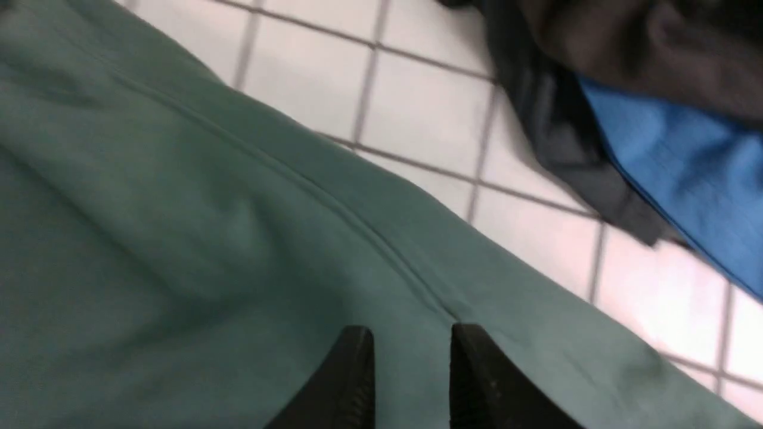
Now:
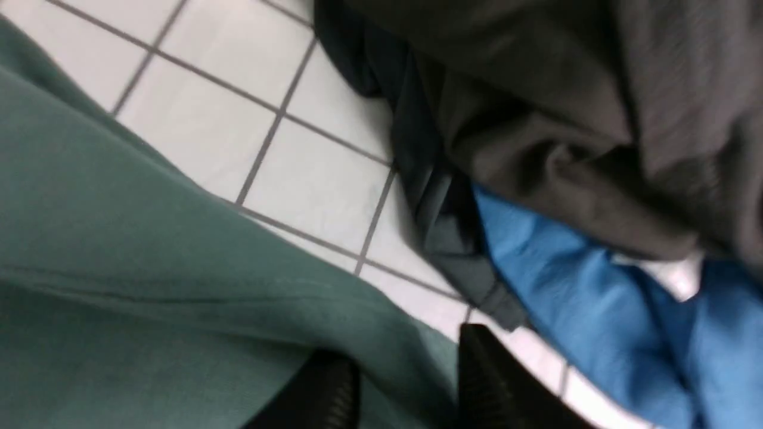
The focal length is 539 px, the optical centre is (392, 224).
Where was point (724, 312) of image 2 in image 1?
out of view
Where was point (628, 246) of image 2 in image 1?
out of view
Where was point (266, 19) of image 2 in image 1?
out of view
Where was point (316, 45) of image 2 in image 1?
out of view
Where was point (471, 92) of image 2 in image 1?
out of view
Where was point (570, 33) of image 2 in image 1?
out of view
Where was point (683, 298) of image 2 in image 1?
out of view
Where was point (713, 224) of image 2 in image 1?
out of view
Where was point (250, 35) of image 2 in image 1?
out of view
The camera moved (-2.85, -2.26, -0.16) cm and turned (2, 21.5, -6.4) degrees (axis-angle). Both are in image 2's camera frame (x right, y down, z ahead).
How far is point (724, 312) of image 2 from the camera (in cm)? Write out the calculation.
Match in image 1: out of view, so can't triangulate
Estimated depth ≈ 23.9 cm
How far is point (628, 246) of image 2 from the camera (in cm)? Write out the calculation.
Match in image 1: out of view, so can't triangulate
Estimated depth ≈ 20.3 cm
